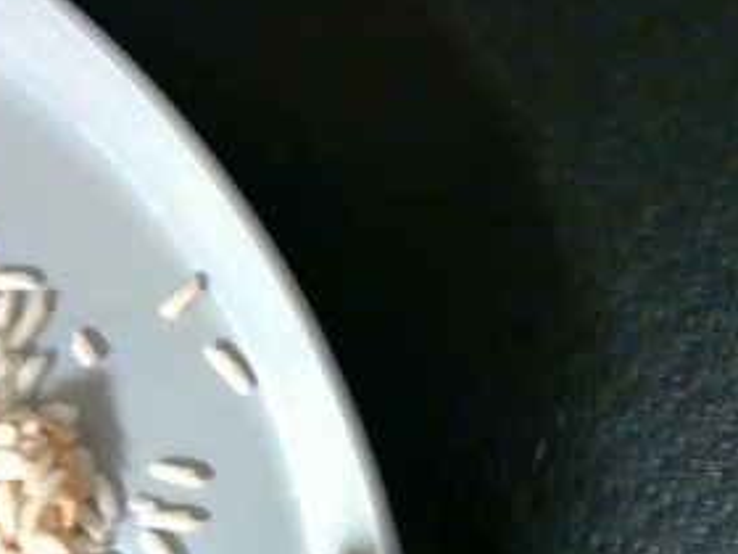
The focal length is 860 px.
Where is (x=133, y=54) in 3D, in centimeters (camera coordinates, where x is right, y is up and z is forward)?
(-2.8, 2.6, 10.4)

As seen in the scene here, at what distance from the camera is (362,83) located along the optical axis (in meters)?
0.099

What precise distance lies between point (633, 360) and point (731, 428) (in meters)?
0.013

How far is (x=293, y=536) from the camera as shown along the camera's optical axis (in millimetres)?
92

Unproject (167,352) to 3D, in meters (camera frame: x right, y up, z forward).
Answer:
(-0.022, -0.008, 0.094)

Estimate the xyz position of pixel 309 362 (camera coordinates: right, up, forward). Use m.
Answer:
(-0.006, -0.009, 0.089)

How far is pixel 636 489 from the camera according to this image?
94 millimetres

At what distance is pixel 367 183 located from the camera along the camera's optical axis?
99 millimetres

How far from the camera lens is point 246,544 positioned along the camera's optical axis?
0.093m

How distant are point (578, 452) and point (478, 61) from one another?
45mm

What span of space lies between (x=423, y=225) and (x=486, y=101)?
0.61 inches

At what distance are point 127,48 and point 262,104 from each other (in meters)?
0.018

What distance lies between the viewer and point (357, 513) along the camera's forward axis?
0.284 ft

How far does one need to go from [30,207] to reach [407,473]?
5.1 cm

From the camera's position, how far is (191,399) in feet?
0.308

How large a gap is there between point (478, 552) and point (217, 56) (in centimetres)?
6.5

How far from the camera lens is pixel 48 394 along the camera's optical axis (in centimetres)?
9.5

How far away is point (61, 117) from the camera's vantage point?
9.5cm
